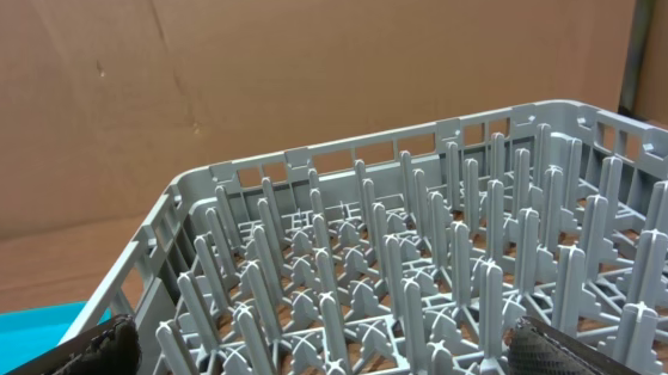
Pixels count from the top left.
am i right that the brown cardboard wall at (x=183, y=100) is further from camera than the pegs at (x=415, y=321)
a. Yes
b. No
a
